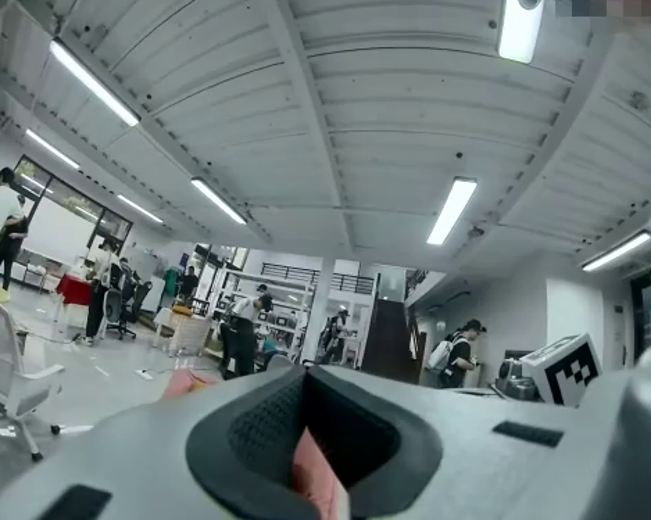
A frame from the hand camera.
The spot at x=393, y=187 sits 8.1 ft from the camera.
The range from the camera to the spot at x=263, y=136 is 6.6 ft.
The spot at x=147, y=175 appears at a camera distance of 9.4 ft.
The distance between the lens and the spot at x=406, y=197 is 8.5 ft.
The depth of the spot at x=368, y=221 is 10.9 ft.
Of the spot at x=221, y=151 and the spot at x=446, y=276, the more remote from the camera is the spot at x=446, y=276.
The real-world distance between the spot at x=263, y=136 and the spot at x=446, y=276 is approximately 13.8 ft.
